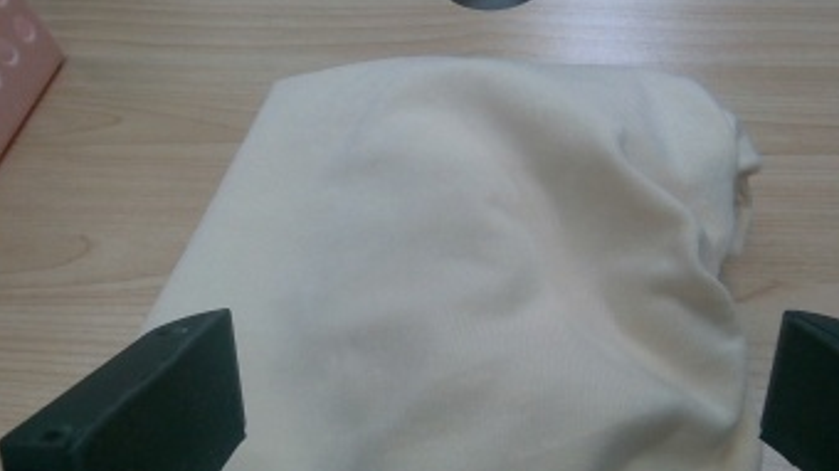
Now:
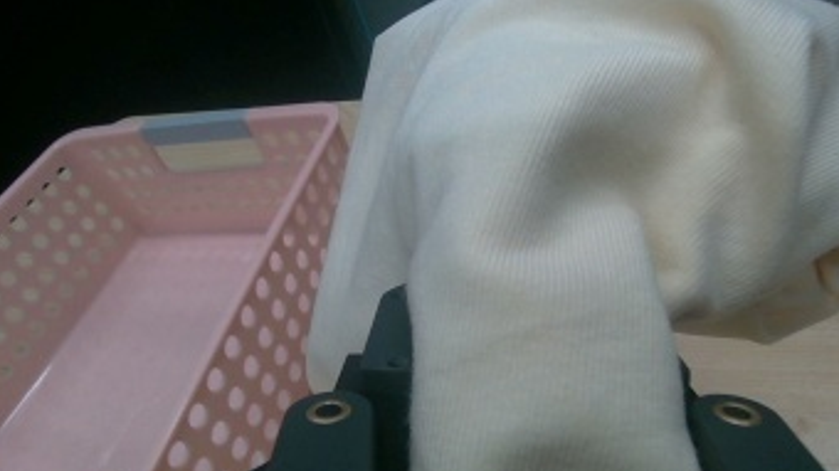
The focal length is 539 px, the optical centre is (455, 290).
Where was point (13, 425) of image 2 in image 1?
out of view
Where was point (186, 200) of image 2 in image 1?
out of view
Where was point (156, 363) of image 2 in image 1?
out of view
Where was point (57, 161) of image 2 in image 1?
out of view
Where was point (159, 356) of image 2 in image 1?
out of view
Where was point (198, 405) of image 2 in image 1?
out of view
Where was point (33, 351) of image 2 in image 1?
out of view
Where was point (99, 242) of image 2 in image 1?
out of view
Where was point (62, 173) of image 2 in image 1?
out of view
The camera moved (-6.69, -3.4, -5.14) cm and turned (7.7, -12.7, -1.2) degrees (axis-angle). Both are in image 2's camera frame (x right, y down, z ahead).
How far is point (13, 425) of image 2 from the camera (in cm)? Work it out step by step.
In image 1: out of view, so can't triangulate
Depth by eye ~ 31.4 cm
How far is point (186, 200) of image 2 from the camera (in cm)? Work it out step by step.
In image 1: out of view, so can't triangulate
Depth by eye ~ 36.4 cm
